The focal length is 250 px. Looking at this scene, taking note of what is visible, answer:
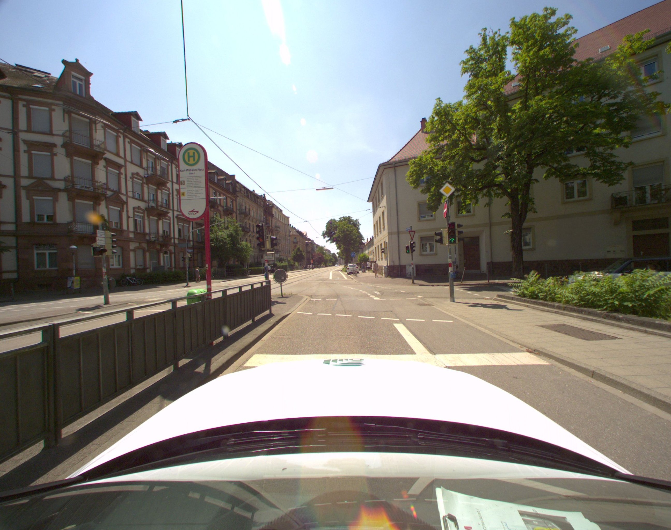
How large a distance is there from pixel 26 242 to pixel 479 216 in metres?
36.0

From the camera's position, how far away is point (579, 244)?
55.4ft

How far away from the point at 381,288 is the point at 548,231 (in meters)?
13.0

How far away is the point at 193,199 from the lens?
447 centimetres

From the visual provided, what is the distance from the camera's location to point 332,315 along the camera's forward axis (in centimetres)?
759

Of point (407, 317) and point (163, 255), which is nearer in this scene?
point (407, 317)

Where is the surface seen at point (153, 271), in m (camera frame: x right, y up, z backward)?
(-20.55, -0.92, -27.64)

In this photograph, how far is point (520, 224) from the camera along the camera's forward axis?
51.2 feet

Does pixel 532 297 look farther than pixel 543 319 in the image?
Yes

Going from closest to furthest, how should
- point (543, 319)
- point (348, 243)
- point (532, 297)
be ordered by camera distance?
point (543, 319) → point (532, 297) → point (348, 243)

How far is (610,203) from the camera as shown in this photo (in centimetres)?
1576

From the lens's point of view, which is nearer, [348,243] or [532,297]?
[532,297]

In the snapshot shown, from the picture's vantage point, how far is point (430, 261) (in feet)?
71.8

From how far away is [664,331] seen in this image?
14.7 feet

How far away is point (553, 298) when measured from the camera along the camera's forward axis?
7.40 meters

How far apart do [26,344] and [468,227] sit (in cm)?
2333

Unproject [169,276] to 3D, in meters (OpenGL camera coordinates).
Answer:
(-18.28, -1.37, -26.89)

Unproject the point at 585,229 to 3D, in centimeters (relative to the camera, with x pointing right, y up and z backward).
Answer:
(1658, 227, -1700)

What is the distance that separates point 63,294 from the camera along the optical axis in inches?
720

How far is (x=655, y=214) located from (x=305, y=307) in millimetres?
20731

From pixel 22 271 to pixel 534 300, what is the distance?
33.1 meters

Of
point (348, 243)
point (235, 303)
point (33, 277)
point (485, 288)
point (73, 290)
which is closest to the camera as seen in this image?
point (235, 303)

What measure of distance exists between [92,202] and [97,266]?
5649mm
